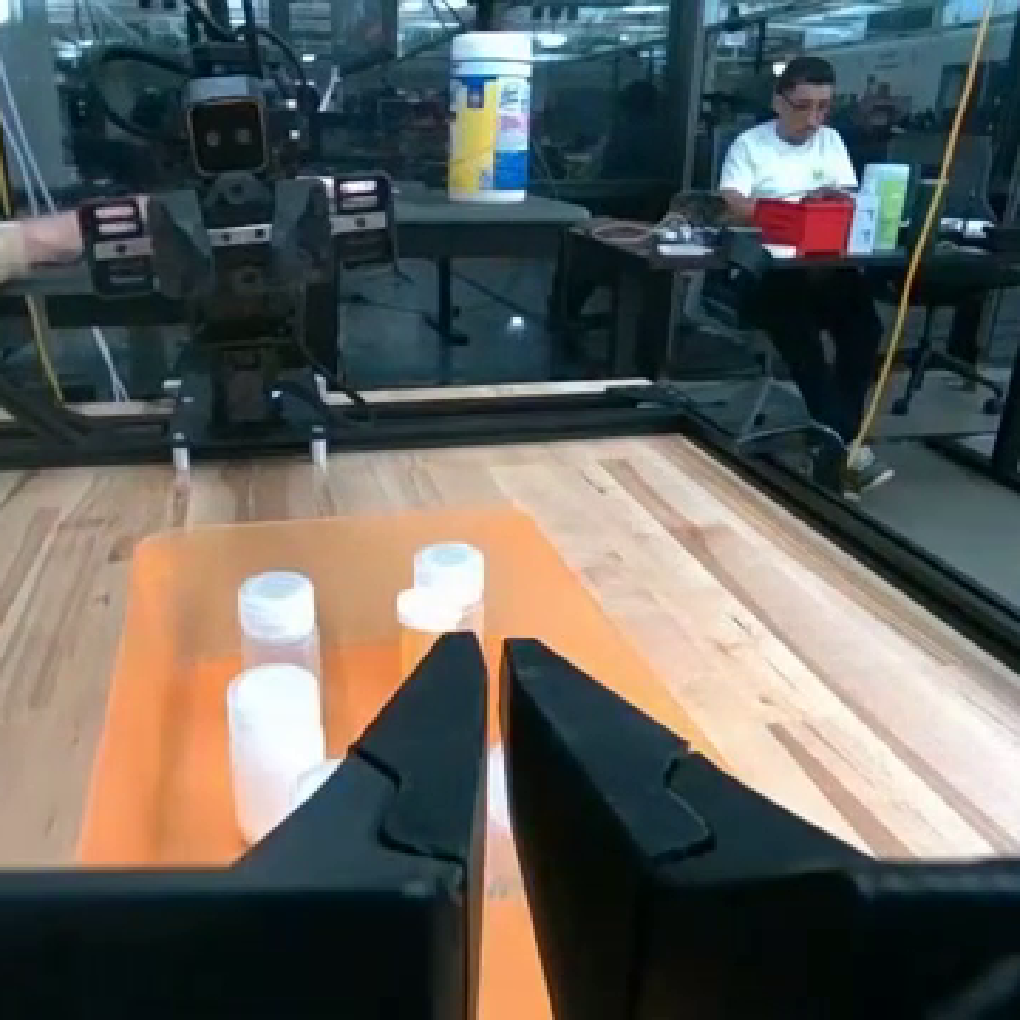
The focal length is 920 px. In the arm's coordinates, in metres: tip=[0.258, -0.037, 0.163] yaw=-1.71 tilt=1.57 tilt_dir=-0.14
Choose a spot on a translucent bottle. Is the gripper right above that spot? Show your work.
Translucent bottle: pixel (276, 599)
Going straight down, the gripper lands: below the image
Gap right in the image ≈ -0.072 m
Gap up in the image ≈ 0.252 m
Image right, in the arm's axes = (cos(yaw), sin(yaw)) = (cos(-1.71), sin(-1.71)) = (-0.139, -0.990)
Image up, in the arm's axes = (-sin(yaw), cos(yaw)) = (0.990, -0.139)
Move = gap right × image right + gap up × image up = -0.072 × (-0.139, -0.990) + 0.252 × (0.990, -0.139) = (0.259, 0.036) m
New position = tip + move = (0.258, -0.037) + (0.259, 0.036) = (0.517, -0.001) m
Length of the move = √(0.259² + 0.036²) = 0.261 m
Lined up (within 0.02 m)? 0.261 ≥ 0.02, so no
